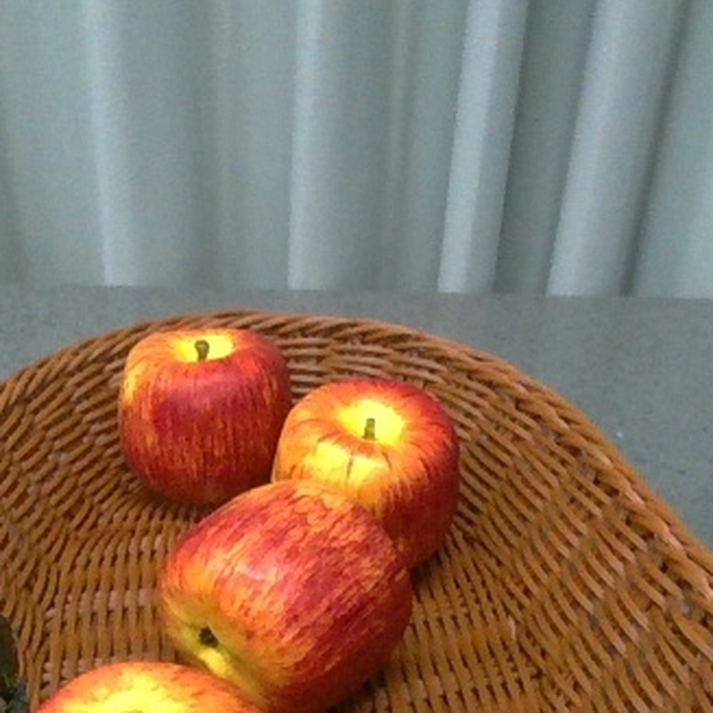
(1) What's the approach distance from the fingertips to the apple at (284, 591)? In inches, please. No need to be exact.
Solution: roughly 4 in
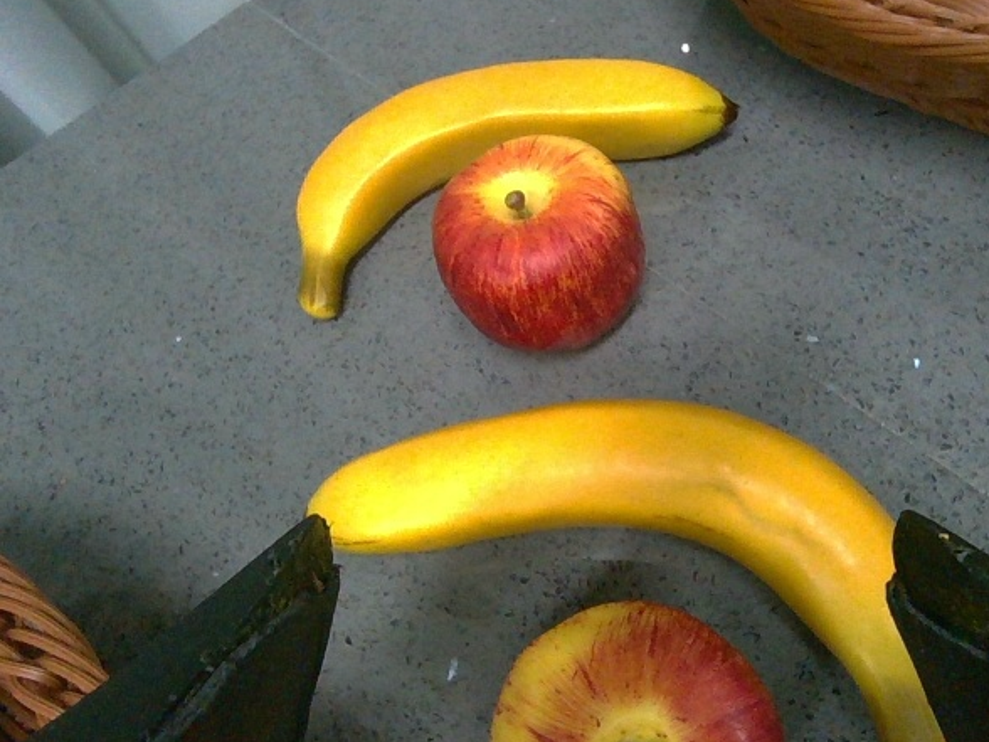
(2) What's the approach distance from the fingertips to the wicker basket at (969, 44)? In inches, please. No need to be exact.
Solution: roughly 7 in
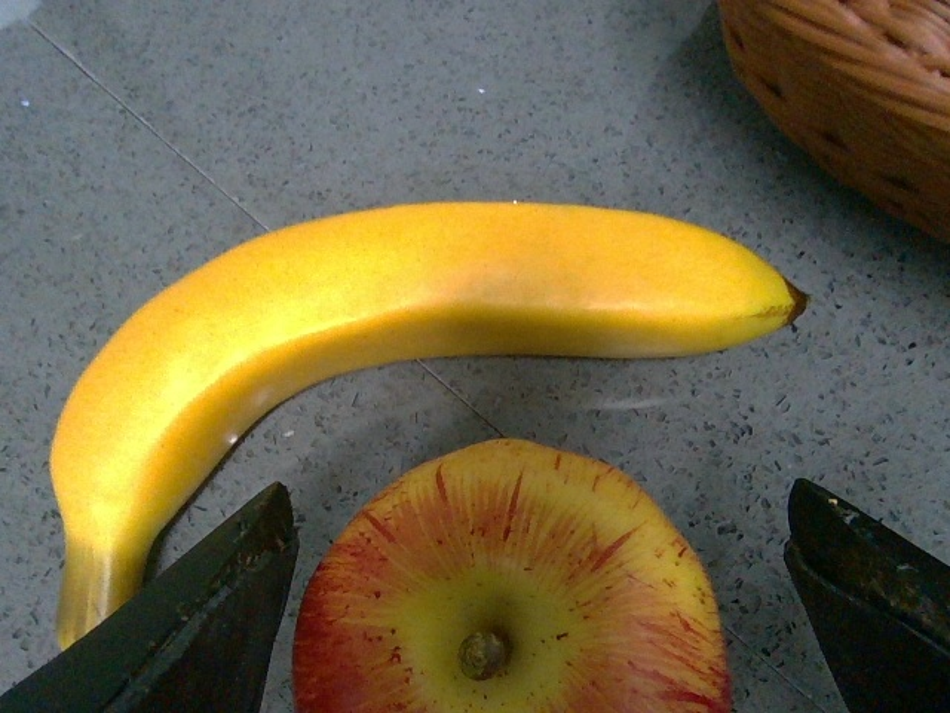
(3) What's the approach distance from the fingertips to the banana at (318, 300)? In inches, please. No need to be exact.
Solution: roughly 2 in
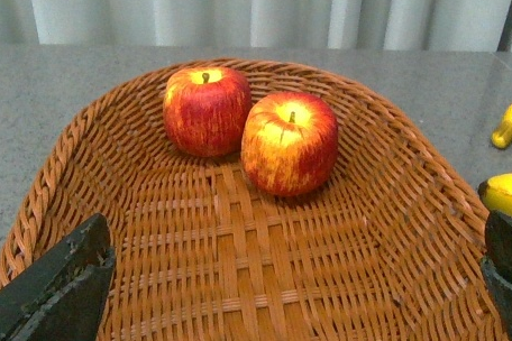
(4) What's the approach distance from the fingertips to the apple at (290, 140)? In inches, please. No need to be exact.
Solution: roughly 7 in
